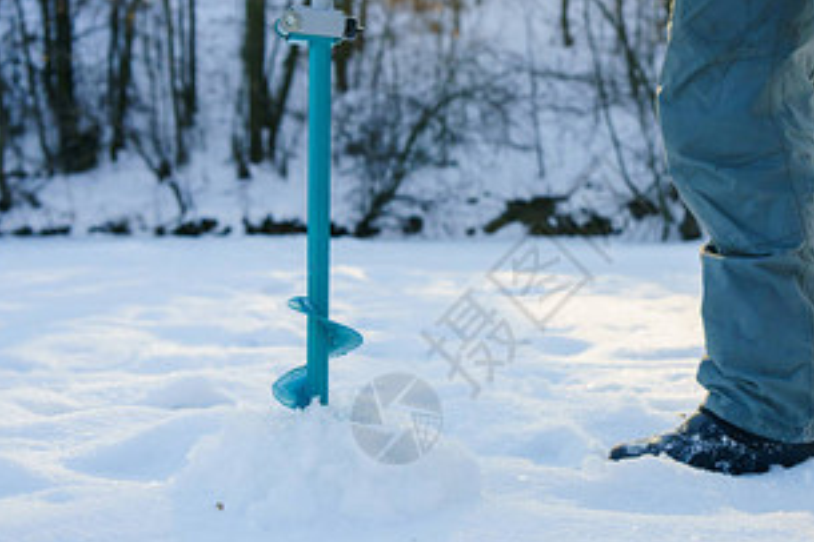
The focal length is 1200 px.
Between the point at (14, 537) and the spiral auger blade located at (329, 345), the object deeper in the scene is the spiral auger blade located at (329, 345).
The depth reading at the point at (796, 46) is 1.8 m.
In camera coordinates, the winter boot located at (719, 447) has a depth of 1.8 m.
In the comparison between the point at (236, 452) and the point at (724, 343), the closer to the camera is the point at (236, 452).
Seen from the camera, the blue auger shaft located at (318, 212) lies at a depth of 1.6 m.
